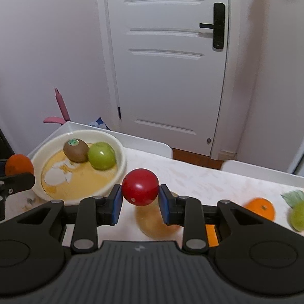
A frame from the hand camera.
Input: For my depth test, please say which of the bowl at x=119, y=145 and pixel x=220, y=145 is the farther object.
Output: pixel x=220, y=145
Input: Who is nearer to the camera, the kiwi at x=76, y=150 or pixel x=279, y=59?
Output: kiwi at x=76, y=150
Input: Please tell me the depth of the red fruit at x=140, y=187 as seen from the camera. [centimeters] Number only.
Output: 12.8
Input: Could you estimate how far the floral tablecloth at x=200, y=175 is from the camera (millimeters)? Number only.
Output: 357
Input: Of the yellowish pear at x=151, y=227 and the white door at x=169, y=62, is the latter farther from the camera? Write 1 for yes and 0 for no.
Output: 1
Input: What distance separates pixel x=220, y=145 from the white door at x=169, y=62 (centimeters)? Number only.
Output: 69.0
